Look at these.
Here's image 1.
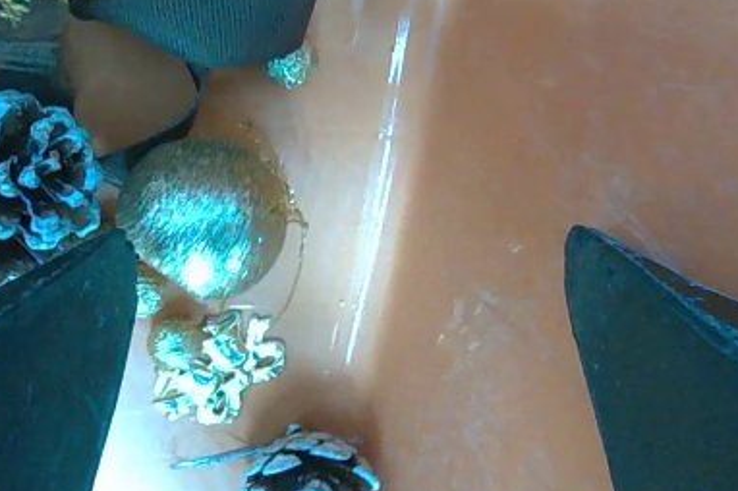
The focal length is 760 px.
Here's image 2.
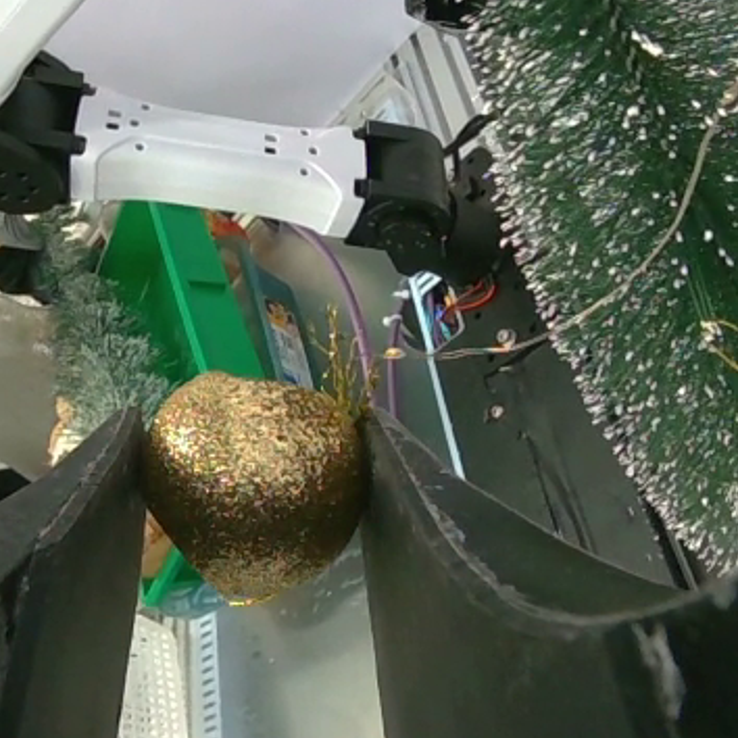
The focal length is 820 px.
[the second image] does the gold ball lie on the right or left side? left
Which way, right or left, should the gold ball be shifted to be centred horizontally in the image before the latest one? right
